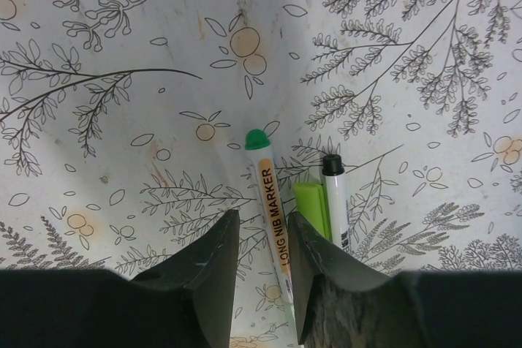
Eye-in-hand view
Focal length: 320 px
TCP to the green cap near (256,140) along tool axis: 2.3 cm
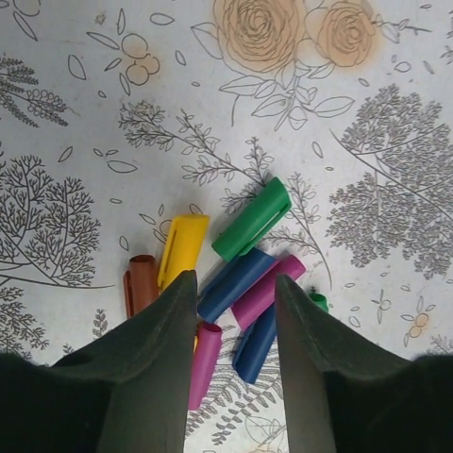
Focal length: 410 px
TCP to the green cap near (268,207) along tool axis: 3.9 cm
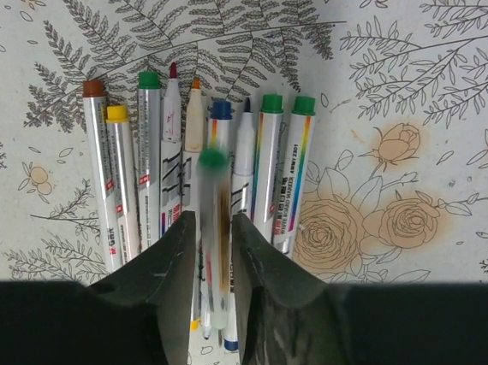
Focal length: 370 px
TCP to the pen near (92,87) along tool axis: 6.1 cm
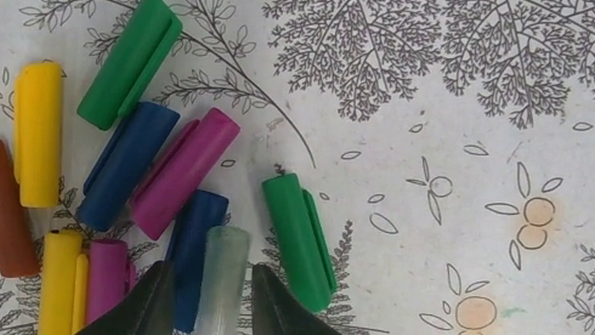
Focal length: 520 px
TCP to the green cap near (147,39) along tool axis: 4.9 cm
